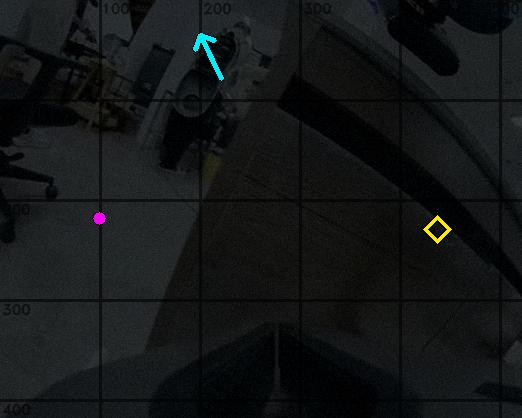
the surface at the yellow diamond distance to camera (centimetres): 20.4
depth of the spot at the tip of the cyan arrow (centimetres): 225.5
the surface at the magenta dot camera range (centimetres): 92.8
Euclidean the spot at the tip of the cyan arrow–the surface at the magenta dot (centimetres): 252.5
